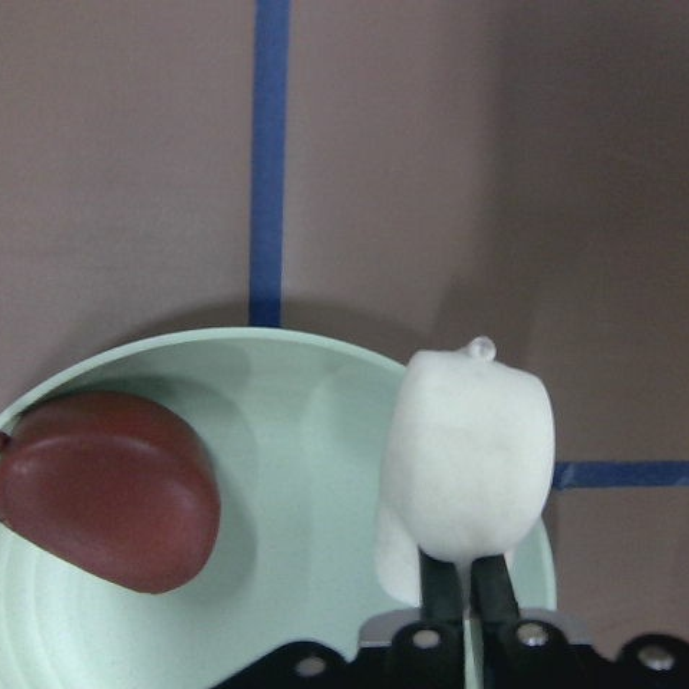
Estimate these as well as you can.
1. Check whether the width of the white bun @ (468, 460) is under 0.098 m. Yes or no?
yes
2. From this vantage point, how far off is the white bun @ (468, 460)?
around 0.150 m
